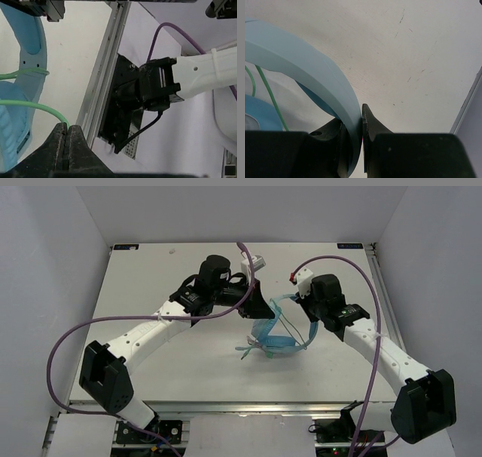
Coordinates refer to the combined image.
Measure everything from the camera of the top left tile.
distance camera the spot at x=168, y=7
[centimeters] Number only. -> 71.4
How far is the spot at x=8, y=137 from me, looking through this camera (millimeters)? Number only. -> 187
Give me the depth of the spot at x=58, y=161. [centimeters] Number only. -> 8.8
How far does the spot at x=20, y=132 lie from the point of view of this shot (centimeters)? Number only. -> 25.0
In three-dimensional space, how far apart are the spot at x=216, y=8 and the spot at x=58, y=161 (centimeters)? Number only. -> 17.2
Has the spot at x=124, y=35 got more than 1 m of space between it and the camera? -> nope
